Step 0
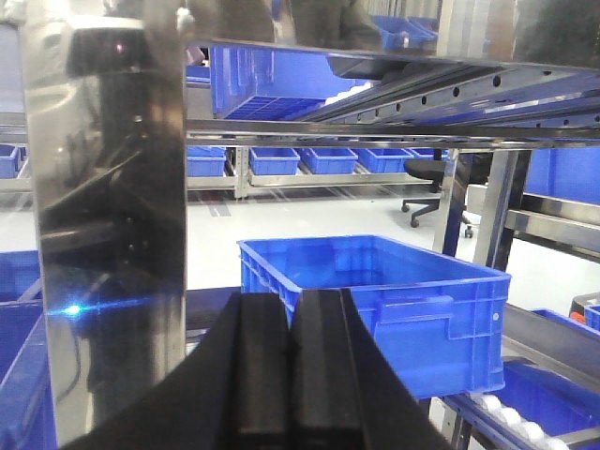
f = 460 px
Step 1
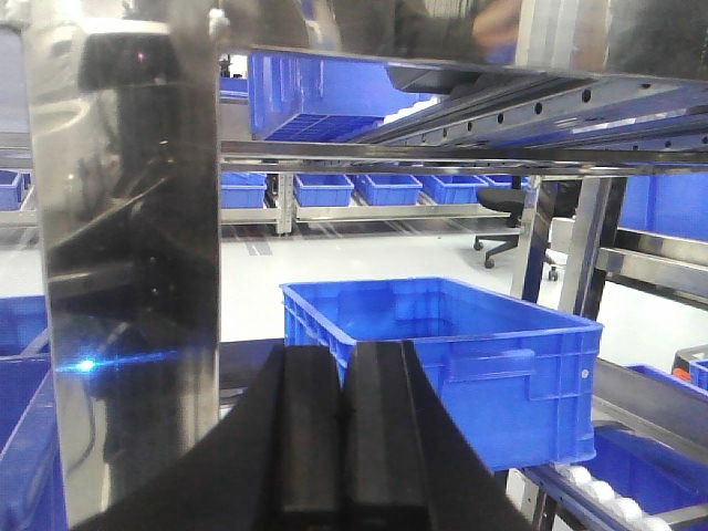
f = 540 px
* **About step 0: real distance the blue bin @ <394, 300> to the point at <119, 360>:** 19 inches
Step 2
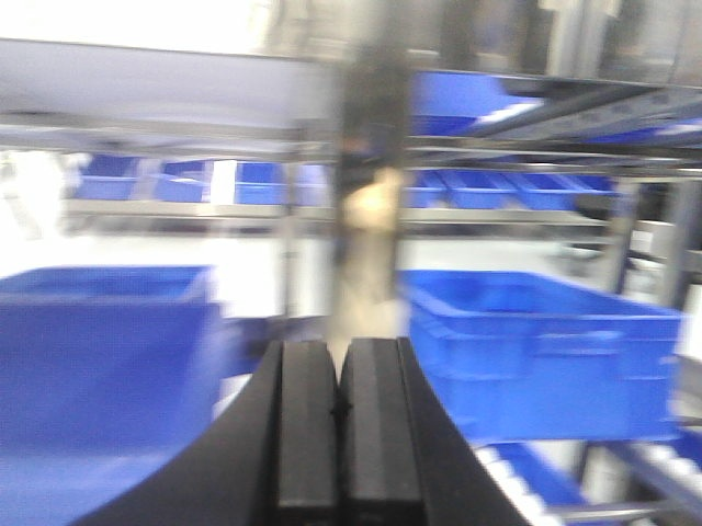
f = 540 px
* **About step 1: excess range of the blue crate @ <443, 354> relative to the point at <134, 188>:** 17 inches
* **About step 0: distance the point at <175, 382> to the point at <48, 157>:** 5 inches
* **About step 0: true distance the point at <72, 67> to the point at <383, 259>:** 36 inches
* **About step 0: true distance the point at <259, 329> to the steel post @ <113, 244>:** 3 inches
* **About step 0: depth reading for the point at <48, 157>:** 6 inches
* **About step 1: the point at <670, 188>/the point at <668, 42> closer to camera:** The point at <668, 42>
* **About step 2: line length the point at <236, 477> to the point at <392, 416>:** 1 inch
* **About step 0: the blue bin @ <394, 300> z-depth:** 24 inches
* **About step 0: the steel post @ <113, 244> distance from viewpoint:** 6 inches
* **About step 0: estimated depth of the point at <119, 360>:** 7 inches
